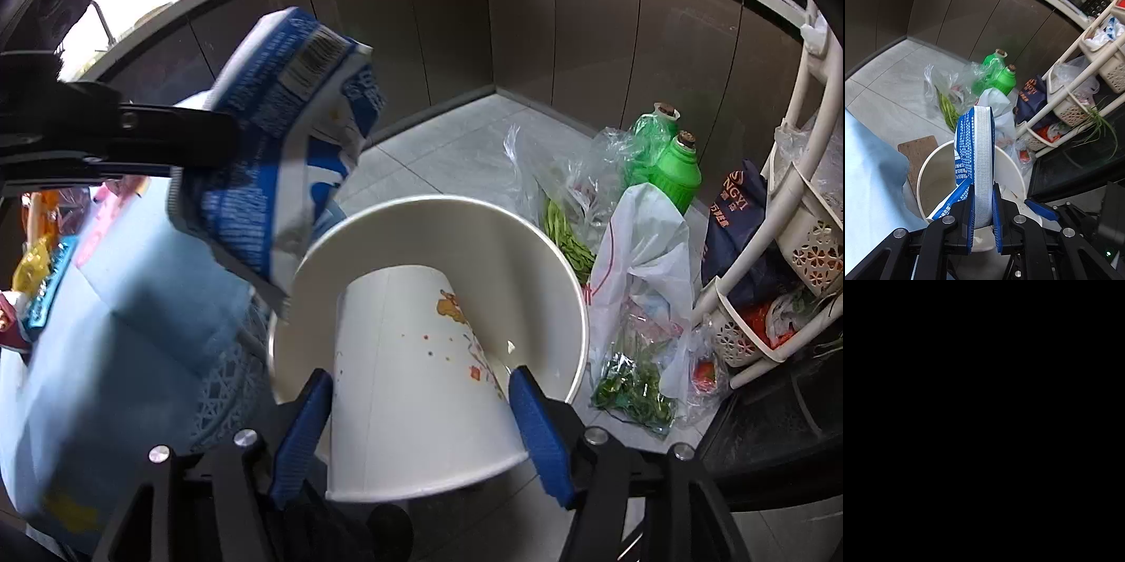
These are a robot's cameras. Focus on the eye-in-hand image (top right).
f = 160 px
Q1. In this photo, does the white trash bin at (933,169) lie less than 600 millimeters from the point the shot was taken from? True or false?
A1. True.

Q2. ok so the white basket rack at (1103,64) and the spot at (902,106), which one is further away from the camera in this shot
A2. The spot at (902,106).

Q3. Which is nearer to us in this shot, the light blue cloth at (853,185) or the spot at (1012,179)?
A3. The light blue cloth at (853,185).

